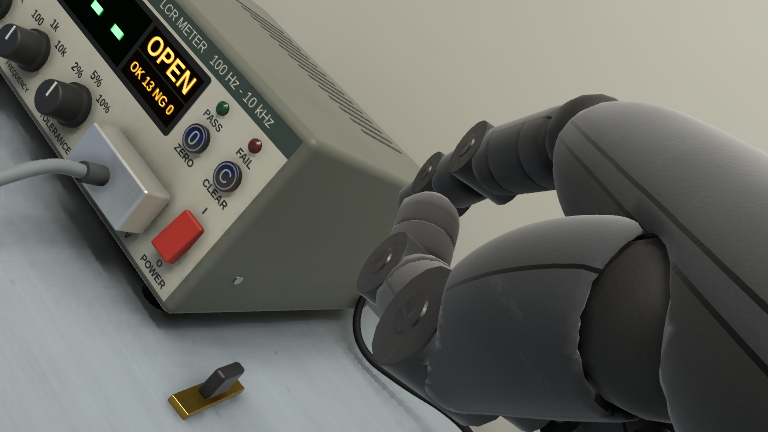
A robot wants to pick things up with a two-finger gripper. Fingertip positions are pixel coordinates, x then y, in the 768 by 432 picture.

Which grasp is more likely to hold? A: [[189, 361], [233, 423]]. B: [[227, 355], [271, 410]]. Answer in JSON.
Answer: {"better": "A", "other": "misses"}

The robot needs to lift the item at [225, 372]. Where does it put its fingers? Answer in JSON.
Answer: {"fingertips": [[193, 368], [232, 415]]}

